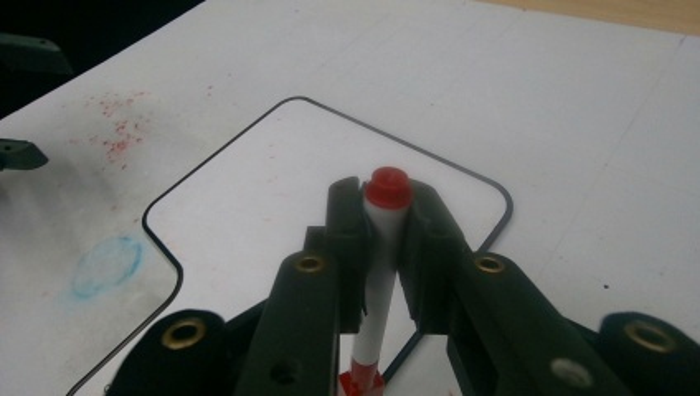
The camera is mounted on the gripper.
Report the depth value at the marker.
(1) 2.1 inches (2) 3.4 inches
2
How wide is the blue scribble, so I know how far to open the claw?
(1) 1.2 inches (2) 0.5 inches (3) 0.7 inches (4) 1.9 inches
4
